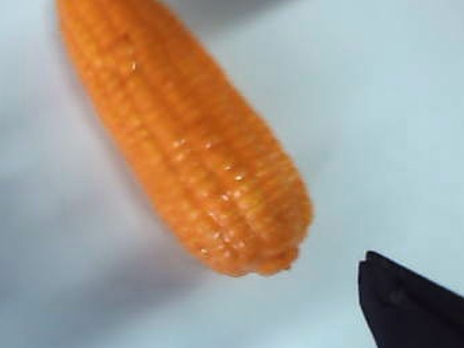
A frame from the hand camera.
Sideways distance, fingertips to the corn at [183, 137]? (in cm) Answer: 0.8 to the right
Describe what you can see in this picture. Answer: An ear of corn with orange kernels lies at an angle on a plain, pale bluish-white surface. Its top end runs out of the frame, and a black pointed gripper part shows at the lower right. The picture is a little blurry, with soft shadows on the surface.
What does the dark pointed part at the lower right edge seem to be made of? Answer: Probably black plastic
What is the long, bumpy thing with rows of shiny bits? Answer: It is an ear of corn.
What's the remaining forward stroke to the corn at [183, 137]? (in cm) Answer: 7.4
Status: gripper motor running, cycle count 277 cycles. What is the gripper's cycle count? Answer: 277 cycles
